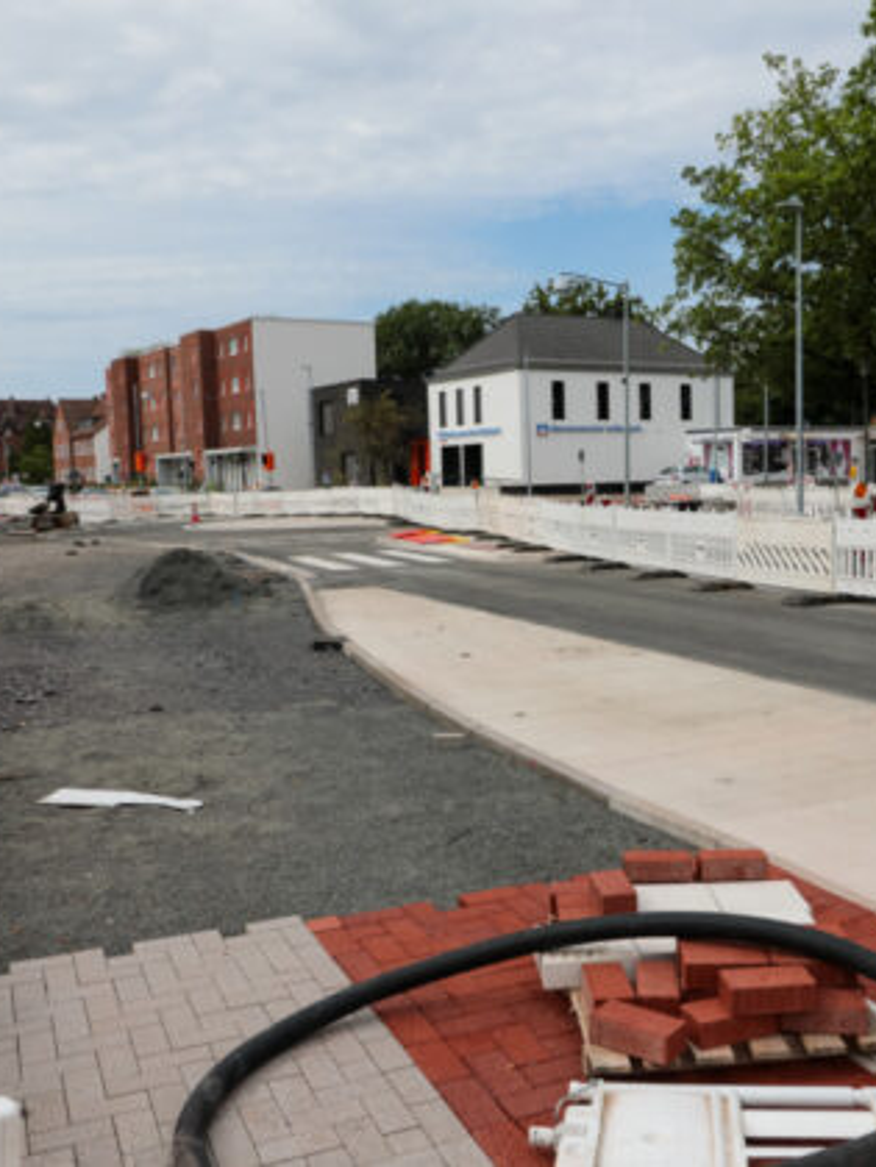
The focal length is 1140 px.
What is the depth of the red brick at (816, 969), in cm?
381.6
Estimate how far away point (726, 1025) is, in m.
3.662
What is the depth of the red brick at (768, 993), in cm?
368.4
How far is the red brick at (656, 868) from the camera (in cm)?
454.7
